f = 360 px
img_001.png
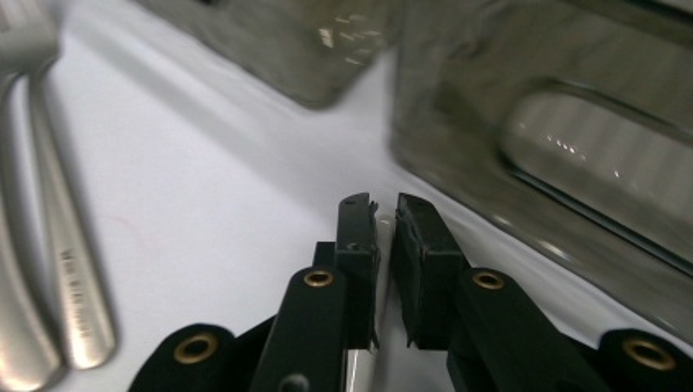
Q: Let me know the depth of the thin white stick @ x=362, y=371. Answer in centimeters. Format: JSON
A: {"value_cm": 8.1}
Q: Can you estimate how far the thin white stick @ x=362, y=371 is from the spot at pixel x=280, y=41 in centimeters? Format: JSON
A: {"value_cm": 9.7}
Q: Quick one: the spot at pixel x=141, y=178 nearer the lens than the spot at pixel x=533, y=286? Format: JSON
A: {"value": false}
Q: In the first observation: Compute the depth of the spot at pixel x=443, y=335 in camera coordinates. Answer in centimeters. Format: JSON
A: {"value_cm": 7.2}
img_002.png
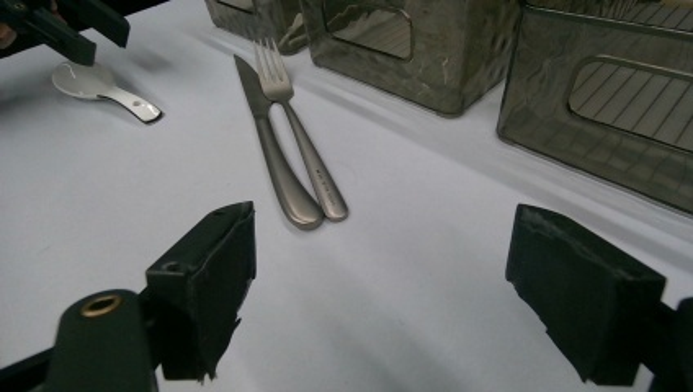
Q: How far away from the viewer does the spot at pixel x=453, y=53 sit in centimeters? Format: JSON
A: {"value_cm": 20.4}
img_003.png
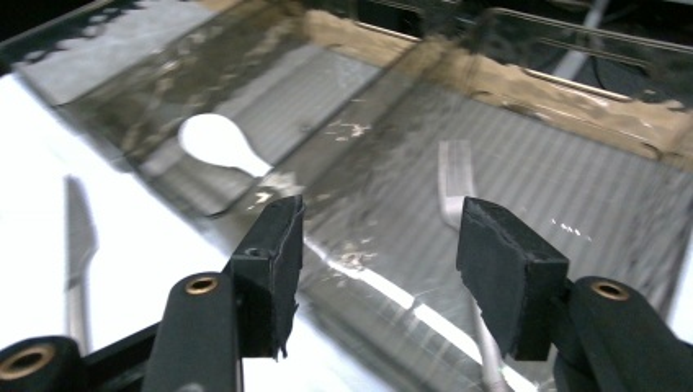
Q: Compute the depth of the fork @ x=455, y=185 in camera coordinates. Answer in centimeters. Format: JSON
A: {"value_cm": 26.4}
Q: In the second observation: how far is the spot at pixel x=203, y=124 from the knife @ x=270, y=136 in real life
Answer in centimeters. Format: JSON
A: {"value_cm": 6.6}
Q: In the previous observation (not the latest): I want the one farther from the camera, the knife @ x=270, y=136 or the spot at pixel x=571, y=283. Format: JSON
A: {"value": "knife @ x=270, y=136"}
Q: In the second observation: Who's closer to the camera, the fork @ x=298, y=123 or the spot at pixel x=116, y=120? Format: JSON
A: {"value": "fork @ x=298, y=123"}
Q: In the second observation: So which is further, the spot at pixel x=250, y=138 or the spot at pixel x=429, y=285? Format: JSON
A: {"value": "spot at pixel x=250, y=138"}
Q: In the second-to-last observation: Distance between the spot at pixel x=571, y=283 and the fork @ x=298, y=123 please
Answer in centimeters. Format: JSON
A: {"value_cm": 20.2}
